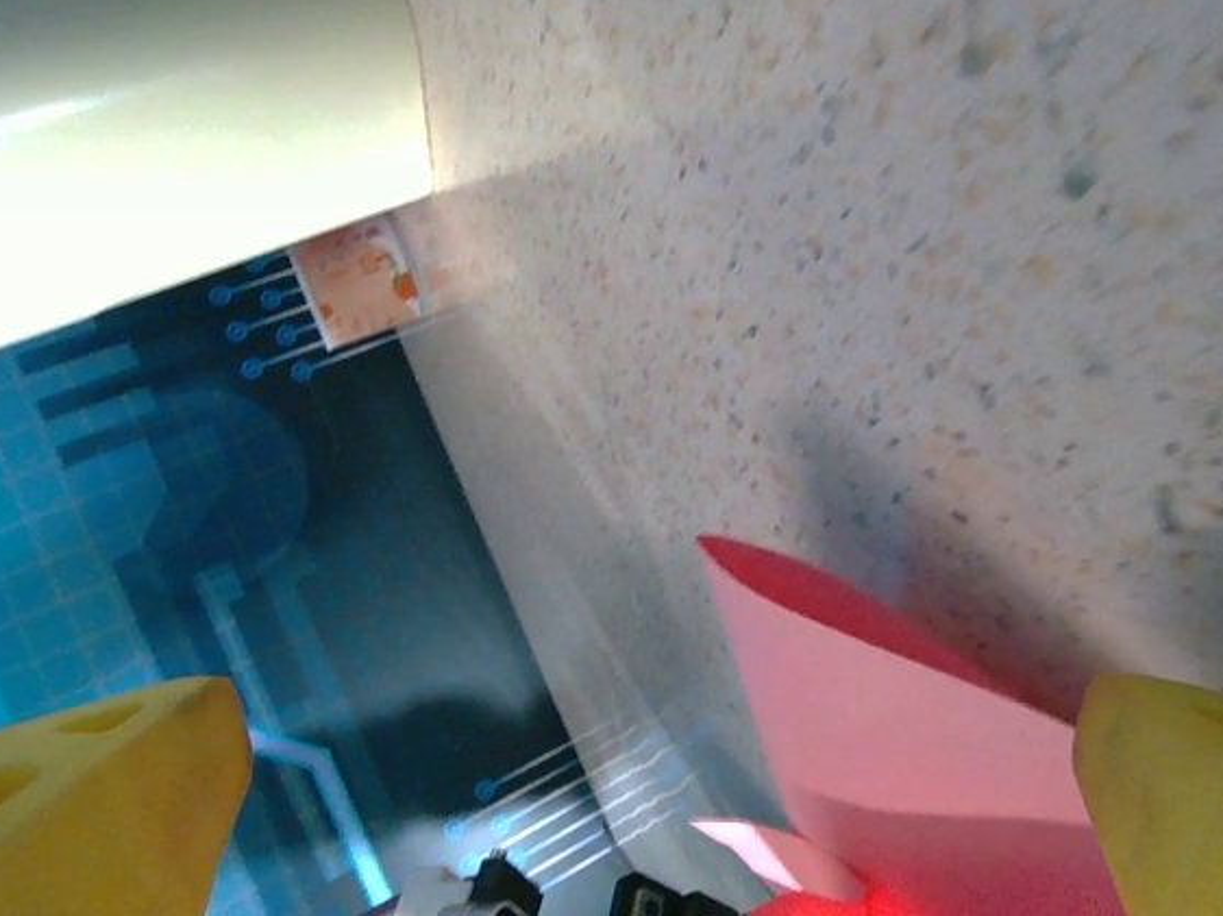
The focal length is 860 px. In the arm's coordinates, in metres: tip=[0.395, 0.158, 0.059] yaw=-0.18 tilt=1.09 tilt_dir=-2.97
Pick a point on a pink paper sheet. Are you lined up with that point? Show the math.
Pink paper sheet: at (915, 773)
Where the gripper would land, going straight down: (1023, 522)
Gap right in the picture: about 0.007 m (measured in the arm's xy plane; from this camera angle, the point appears left of the landing spot)
Gap up in the picture: about -0.054 m
Picture right, in the arm's axes = (cos(yaw), sin(yaw)) = (cos(-0.18), sin(-0.18)) = (0.984, -0.179)
Picture up, in the arm's axes = (-sin(yaw), cos(yaw)) = (0.179, 0.984)
Move = gap right * picture right + gap up * picture up = 0.007 * (0.984, -0.179) + (-0.054) * (0.179, 0.984) = (-0.003, -0.054) m
Goal = tip + move = (0.395, 0.158) + (-0.003, -0.054) = (0.392, 0.104) m
Length of the move = sqrt((-0.003)^2 + (-0.054)^2) = 0.054 m
Lined up (within 0.02 m)? 0.054 >= 0.02, so no
